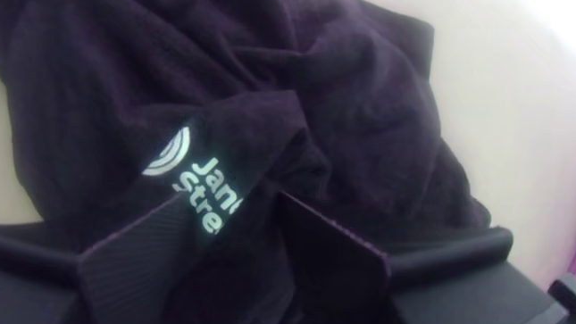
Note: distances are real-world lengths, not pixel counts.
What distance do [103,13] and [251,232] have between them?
0.114 metres

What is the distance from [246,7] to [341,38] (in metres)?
0.044

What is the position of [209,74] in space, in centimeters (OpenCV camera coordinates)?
(-3.1, -3.5, 11.5)

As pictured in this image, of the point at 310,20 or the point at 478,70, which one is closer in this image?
the point at 310,20

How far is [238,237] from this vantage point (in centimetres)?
10.2

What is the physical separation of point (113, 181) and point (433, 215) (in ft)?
0.445

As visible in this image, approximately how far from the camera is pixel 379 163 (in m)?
0.123

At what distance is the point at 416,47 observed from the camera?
14.4cm

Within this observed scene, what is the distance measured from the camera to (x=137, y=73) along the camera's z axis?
11.1cm

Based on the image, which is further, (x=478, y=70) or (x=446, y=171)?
(x=478, y=70)

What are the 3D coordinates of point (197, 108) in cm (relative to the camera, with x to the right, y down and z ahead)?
(-3.3, -2.0, 10.8)

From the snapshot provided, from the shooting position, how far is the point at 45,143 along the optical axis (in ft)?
0.346

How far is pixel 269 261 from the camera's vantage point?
0.107m

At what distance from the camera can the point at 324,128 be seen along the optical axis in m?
0.122

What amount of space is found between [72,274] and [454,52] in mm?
209

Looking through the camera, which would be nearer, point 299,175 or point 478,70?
point 299,175

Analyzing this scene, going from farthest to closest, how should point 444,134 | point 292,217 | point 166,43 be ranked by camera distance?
point 444,134
point 166,43
point 292,217

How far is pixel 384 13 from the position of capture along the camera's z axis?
0.143 meters

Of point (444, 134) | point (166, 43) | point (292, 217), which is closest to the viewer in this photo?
point (292, 217)

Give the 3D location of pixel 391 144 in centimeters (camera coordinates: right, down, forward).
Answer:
(4.4, -0.6, 12.5)

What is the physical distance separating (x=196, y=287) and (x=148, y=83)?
83 mm

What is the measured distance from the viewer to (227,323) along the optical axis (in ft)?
0.349

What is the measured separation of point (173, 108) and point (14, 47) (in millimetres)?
102
